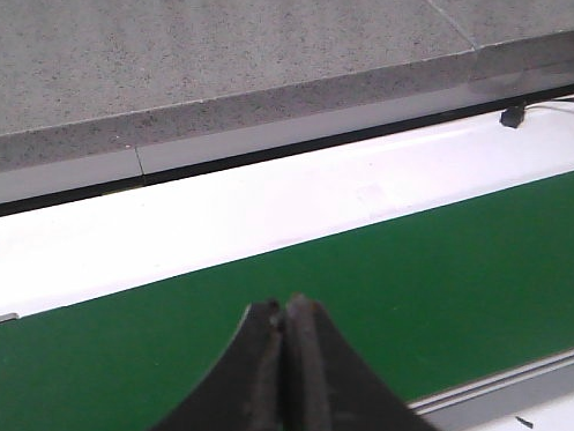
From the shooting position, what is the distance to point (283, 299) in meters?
0.410

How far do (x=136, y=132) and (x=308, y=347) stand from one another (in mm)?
496

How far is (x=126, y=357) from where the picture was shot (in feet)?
1.258

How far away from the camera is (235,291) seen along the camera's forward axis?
417 millimetres

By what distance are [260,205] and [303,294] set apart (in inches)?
7.28

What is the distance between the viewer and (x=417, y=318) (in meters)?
0.393

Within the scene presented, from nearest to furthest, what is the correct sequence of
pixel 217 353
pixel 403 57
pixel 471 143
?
pixel 217 353, pixel 403 57, pixel 471 143

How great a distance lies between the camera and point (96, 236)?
55.8cm

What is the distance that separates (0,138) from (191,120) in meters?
0.175

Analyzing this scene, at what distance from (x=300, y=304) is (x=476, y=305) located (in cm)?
31.6

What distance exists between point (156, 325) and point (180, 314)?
0.018 meters

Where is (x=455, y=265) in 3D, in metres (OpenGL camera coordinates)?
(0.125, -0.037, -0.423)

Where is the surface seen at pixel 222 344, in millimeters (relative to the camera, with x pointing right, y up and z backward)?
(-44, -88, -387)

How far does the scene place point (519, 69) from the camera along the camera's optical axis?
632 mm

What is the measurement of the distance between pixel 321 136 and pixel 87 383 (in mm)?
374

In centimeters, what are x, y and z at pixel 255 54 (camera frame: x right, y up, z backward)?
(-3.4, 17.3, -61.0)

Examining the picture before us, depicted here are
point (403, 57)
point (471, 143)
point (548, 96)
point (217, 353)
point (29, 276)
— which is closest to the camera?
point (217, 353)

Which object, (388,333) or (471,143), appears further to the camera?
(471,143)

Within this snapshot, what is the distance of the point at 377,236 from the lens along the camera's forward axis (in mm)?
447

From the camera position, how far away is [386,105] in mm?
634

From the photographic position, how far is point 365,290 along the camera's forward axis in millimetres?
411

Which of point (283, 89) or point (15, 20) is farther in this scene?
point (15, 20)
